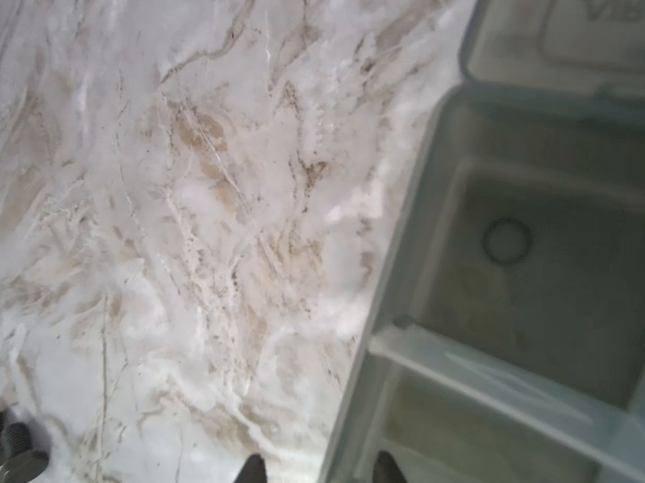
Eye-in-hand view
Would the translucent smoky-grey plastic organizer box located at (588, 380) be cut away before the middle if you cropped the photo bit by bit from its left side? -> no
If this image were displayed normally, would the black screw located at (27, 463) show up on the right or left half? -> left
